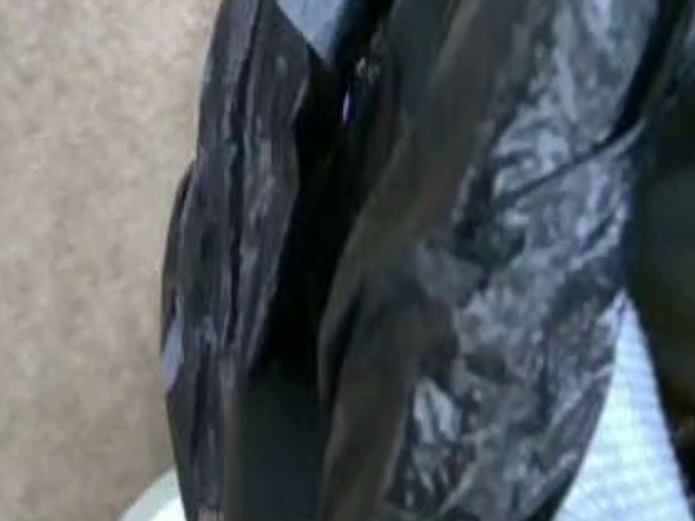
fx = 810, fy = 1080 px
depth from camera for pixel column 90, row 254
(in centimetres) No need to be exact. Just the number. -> 44
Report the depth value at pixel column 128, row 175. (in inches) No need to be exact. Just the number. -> 18
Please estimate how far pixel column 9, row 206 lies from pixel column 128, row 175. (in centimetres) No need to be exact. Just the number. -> 7
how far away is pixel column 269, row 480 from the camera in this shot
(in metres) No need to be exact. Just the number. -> 0.12
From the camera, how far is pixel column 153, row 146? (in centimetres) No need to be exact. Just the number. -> 47
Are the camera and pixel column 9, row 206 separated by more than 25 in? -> No
